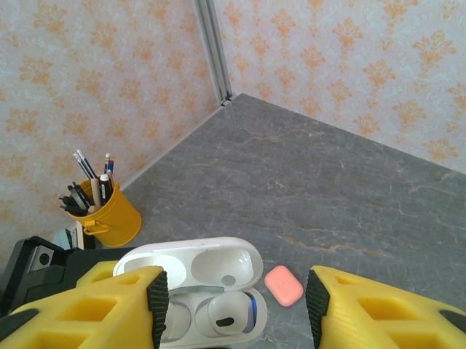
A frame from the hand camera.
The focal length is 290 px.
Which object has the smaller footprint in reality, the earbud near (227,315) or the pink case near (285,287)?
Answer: the earbud
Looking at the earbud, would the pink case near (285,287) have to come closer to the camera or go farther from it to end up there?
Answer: closer
